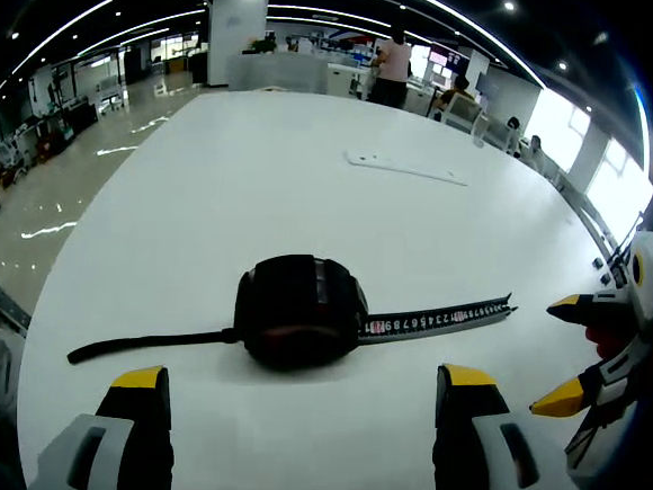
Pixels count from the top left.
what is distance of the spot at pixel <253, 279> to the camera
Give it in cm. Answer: Approximately 13.4 cm.
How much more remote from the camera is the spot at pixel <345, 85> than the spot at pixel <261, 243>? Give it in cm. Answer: Approximately 233.1 cm.
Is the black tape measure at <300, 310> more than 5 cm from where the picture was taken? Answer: Yep.
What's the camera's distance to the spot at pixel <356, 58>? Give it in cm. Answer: Approximately 420.2 cm.
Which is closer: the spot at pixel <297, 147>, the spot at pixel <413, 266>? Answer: The spot at pixel <413, 266>.
